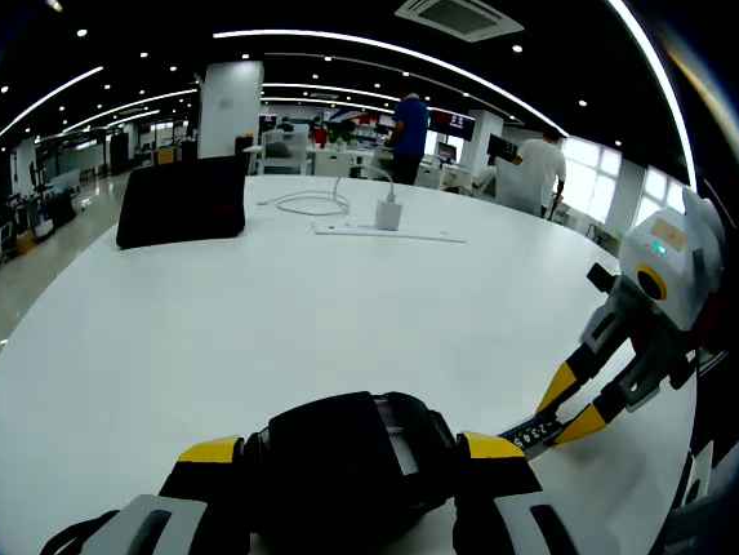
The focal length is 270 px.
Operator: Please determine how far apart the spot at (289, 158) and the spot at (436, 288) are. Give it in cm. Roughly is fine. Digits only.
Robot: 287
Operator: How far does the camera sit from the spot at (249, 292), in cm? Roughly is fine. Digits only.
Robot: 27
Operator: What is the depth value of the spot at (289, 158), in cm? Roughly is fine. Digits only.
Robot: 271
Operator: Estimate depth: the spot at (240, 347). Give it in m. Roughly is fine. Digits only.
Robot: 0.20
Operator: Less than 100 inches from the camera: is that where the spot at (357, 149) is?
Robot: no
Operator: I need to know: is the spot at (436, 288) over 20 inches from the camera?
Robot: no
